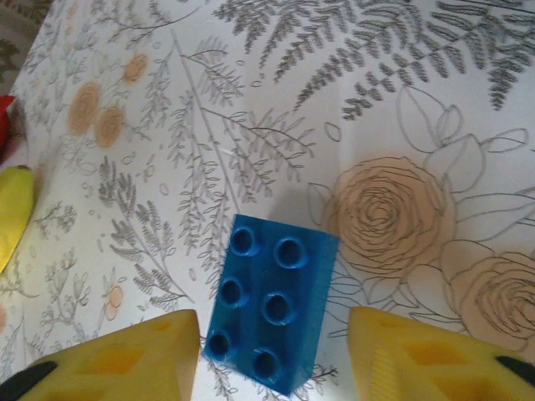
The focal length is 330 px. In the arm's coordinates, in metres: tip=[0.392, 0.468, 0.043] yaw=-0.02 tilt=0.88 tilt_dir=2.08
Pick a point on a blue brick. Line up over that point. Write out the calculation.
Blue brick: at (272, 309)
Going straight down, the gripper lands at: (274, 324)
Offset right in the picture ≈ 0.001 m
Offset up in the picture ≈ 0.005 m
Picture right, in the arm's axes = (cos(yaw), sin(yaw)) = (cos(-0.02), sin(-0.02)) = (1.000, -0.020)
Picture up, in the arm's axes = (-sin(yaw), cos(yaw)) = (0.020, 1.000)
Move = offset right · picture right + offset up · picture up = 0.001 · (1.000, -0.020) + 0.005 · (0.020, 1.000) = (0.001, 0.005) m
Target = tip + move = (0.392, 0.468) + (0.001, 0.005) = (0.393, 0.473) m
Distance to move = √(0.001² + 0.005²) = 0.005 m
Lined up before moving (within 0.02 m)? 0.005 < 0.02, so yes
